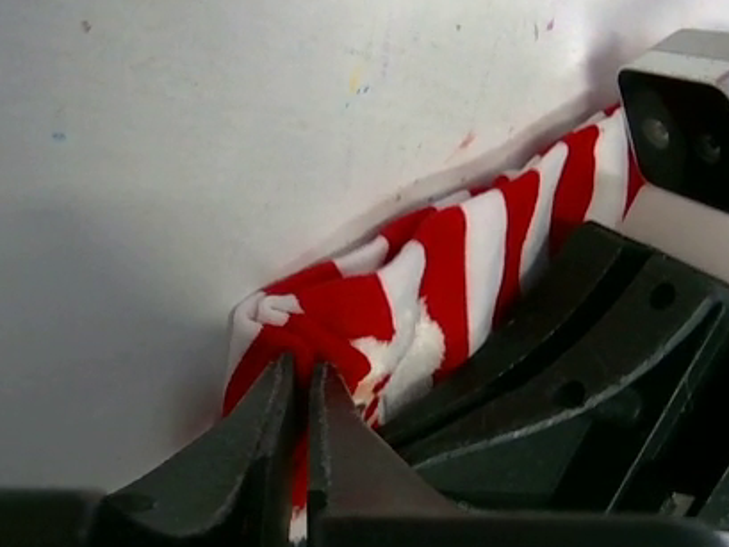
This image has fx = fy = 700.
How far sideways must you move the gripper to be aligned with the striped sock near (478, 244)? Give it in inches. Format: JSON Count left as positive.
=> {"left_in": -1.7}
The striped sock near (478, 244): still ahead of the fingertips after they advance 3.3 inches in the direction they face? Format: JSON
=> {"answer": false}
